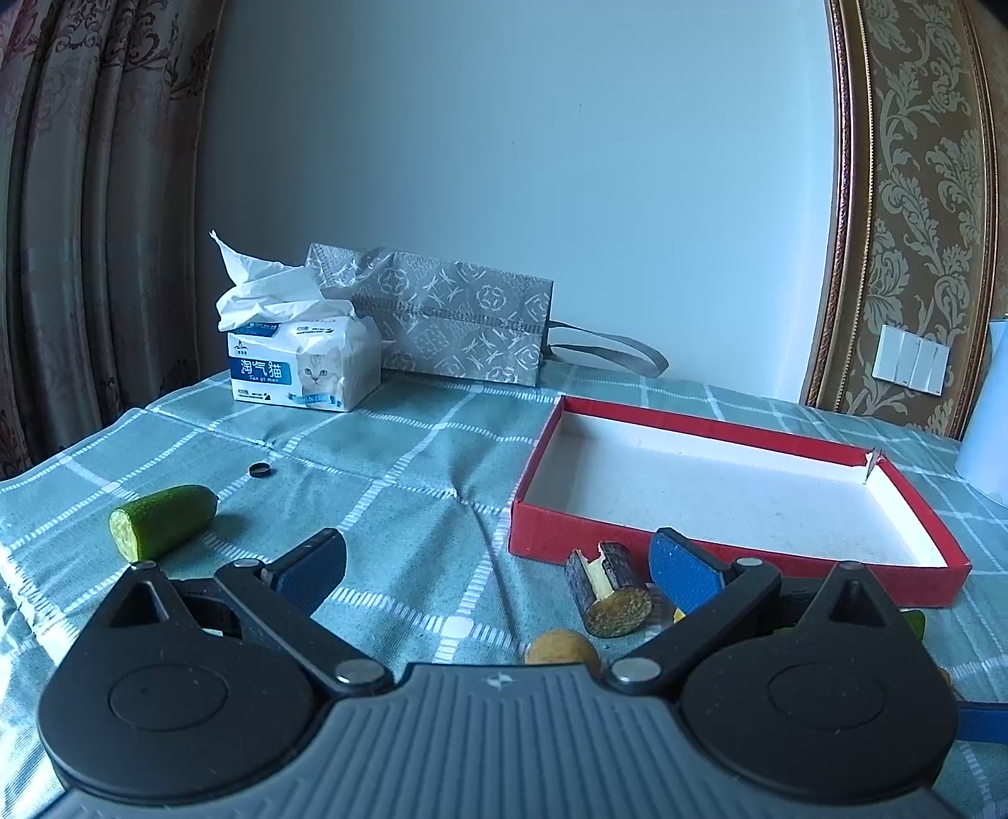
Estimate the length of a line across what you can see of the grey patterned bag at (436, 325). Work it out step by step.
True size ≈ 12.2 cm
Edges: (428, 373), (448, 262)
Size in the image = √((448 - 428)² + (373 - 262)²) = 113 px
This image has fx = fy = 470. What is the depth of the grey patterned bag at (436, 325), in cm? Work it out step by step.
Distance from the camera = focal length · true size / size in the image = 470 · 12.2 / 113 = 50.7 cm
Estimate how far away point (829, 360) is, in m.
0.600
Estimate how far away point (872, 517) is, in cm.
29.7
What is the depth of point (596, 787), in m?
0.039
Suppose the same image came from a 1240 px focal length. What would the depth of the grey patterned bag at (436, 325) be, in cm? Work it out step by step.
Distance from the camera = focal length · true size / size in the image = 1240 · 12.2 / 113 = 133.9 cm
